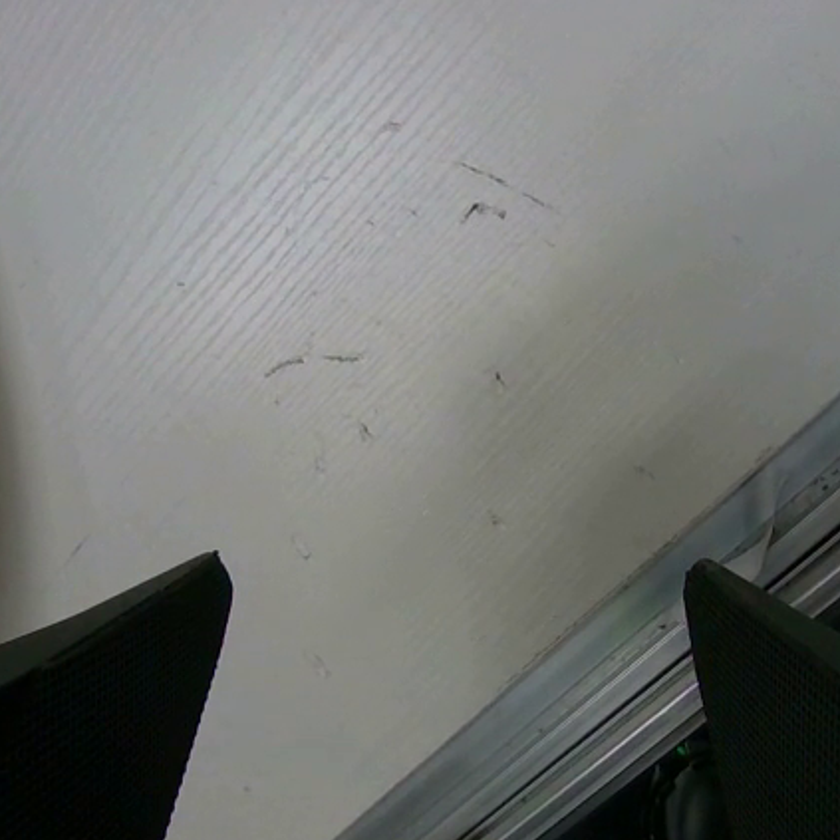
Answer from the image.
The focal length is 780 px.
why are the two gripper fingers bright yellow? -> They aren't yellow, both gripper fingers are black.
What is the forward (approach-axis) distance from the jaw tips to the spot at pixel (805, 497) in centimeters? -> approximately 9.2 cm
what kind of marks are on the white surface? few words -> Small dark scuffs and scratches
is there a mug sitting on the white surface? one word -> No
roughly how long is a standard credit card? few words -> About 8.5 cm
